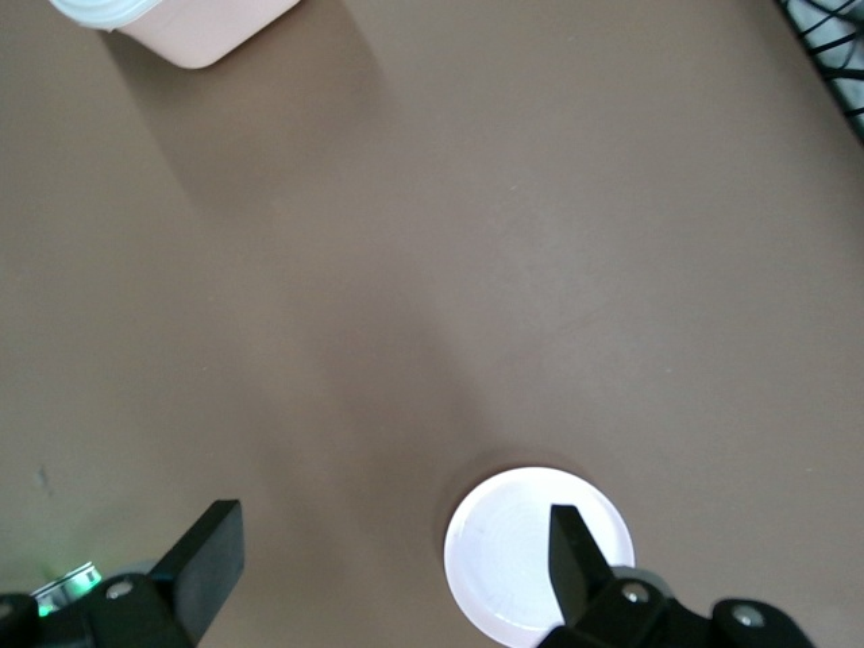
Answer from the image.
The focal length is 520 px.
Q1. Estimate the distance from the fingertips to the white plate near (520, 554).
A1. 418 millimetres

